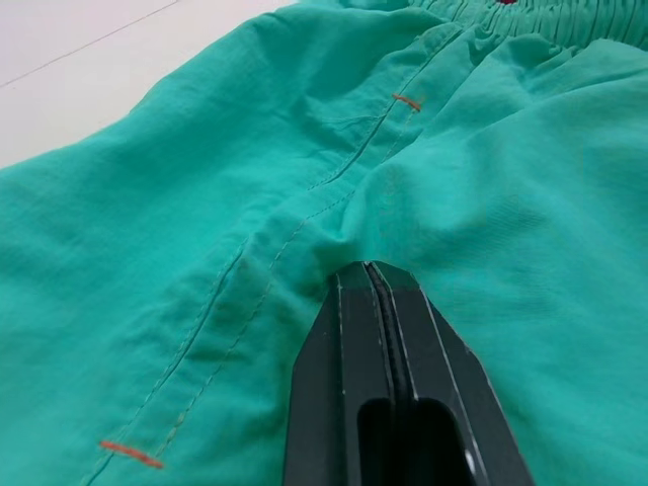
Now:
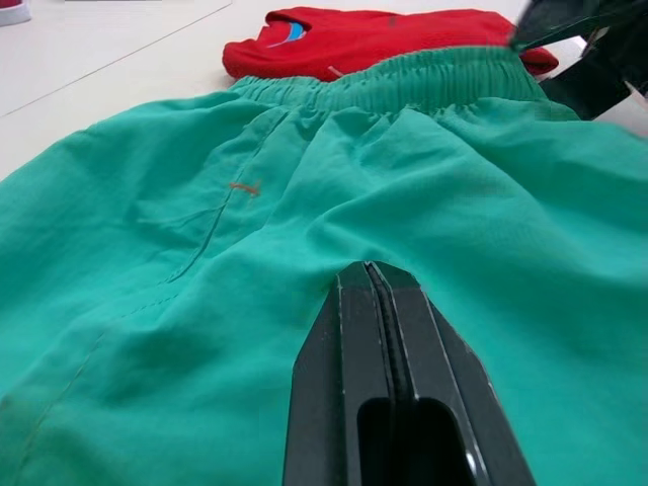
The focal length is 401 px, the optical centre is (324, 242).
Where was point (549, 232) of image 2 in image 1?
out of view
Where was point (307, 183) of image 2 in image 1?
[458, 98]
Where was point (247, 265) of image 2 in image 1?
[403, 171]
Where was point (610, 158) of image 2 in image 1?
out of view
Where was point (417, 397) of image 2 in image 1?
on the gripper
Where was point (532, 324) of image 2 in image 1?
out of view
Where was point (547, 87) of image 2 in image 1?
out of view
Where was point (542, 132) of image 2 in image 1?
out of view
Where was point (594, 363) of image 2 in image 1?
out of view
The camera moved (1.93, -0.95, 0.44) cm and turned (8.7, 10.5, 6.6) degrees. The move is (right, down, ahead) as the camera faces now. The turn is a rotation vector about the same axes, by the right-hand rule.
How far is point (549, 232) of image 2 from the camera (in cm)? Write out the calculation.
Same point in image 1: out of view, so can't triangulate
Estimated depth ≈ 9.6 cm
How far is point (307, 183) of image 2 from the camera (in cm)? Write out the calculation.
Same point in image 1: (458, 98)
Lens distortion: small
Corrected for the turn = (458, 98) rotated by (-8.7, -10.5, -6.6) degrees = (364, 159)
Disparity in x = 364 - 307 = 57 px
Pixels from centre = 364 - 324 = 40 px
Depth = (focal length * move right - pixels from centre * move ahead) / disparity = (401 * 1.93 - 40 * 0.44) / 57 = (773.93 - 17.6) / 57 = 756.33 / 57 = 13.3 cm
